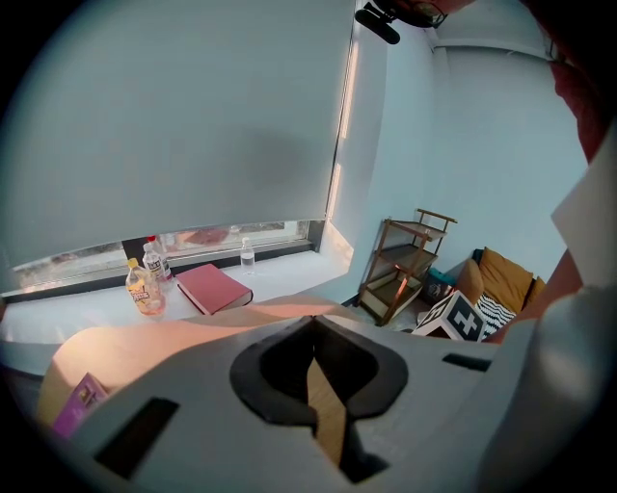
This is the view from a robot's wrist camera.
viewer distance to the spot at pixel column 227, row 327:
0.323 m
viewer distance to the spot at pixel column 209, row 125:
0.332 m
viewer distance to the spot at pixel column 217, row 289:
0.456 m
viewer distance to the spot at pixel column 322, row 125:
0.562 m
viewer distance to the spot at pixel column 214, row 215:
0.472 m
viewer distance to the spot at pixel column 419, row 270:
0.815 m
